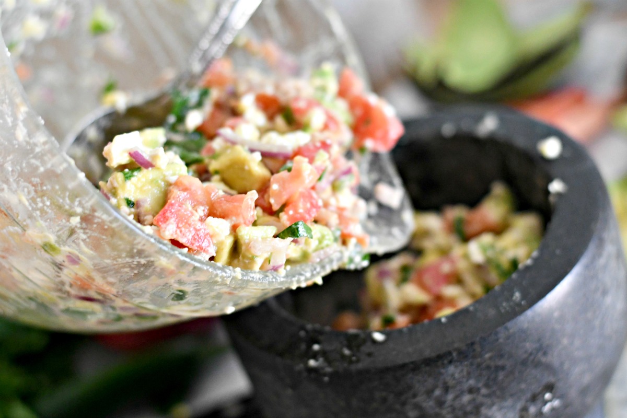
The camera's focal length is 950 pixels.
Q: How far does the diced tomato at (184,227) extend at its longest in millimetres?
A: 21 mm
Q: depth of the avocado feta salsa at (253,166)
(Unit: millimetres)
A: 323 mm
